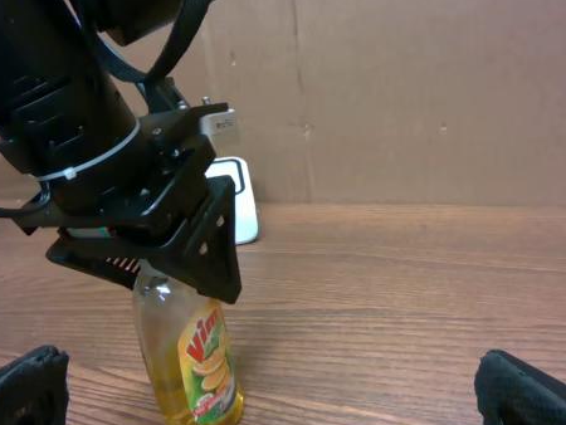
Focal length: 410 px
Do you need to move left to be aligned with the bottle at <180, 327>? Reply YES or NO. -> YES
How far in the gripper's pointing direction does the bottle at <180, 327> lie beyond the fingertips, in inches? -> 4.7 inches
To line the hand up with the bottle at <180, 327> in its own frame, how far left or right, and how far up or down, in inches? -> 2.4 inches left; 3.4 inches down
